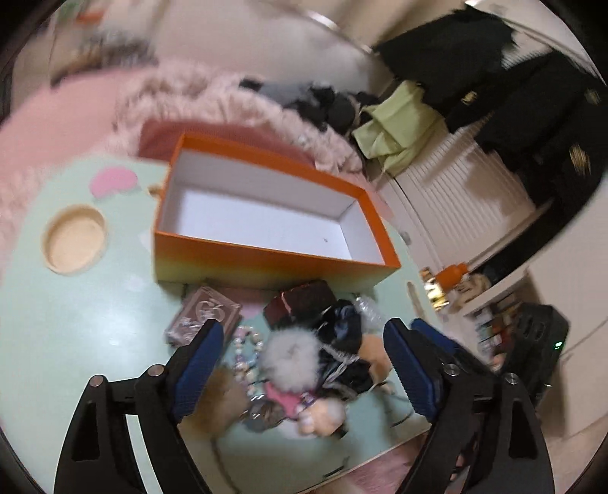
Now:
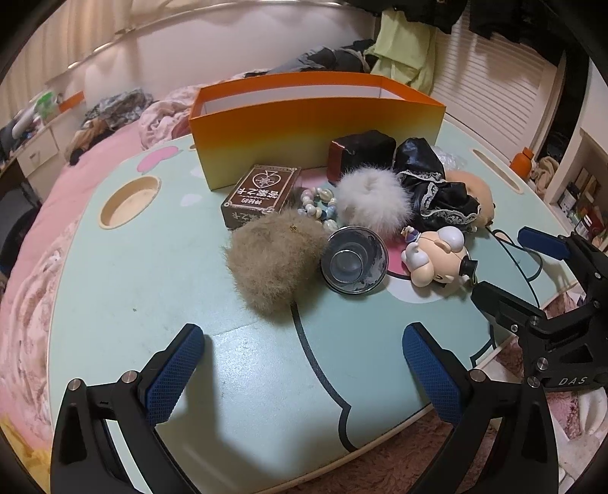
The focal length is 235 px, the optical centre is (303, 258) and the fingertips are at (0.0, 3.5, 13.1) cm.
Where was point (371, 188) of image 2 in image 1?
[293, 353]
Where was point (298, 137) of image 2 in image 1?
[252, 271]
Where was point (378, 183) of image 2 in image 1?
[300, 351]
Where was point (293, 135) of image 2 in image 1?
[248, 269]
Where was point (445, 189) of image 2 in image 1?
[351, 370]
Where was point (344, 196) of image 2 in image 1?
[270, 358]
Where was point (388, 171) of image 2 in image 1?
[314, 336]
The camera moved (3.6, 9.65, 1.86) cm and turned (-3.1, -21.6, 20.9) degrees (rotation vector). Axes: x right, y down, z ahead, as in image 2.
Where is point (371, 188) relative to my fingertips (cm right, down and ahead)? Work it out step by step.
Same point in image 1: (293, 353)
Lens distortion: too large to triangulate
Depth by eye ≈ 13.8 cm
Right of the camera ≈ 4.2 cm
Down from the camera ≈ -4.4 cm
From the fingertips = (right, down, depth) - fingertips = (4.2, -4.4, 13.8) - (0.0, 3.5, 13.1) = (4.2, -7.9, 0.7) cm
Between the fingers? no
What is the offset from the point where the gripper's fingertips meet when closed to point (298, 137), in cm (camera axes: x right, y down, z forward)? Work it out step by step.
Same point in image 1: (252, 271)
Lens distortion: too large to triangulate
Depth by eye ≈ 16.5 cm
Right of the camera ≈ -0.4 cm
Down from the camera ≈ -9.4 cm
From the fingertips = (right, down, depth) - fingertips = (-0.4, -9.4, 16.5) - (0.0, 3.5, 13.1) = (-0.4, -12.9, 3.4) cm
Between the fingers? no
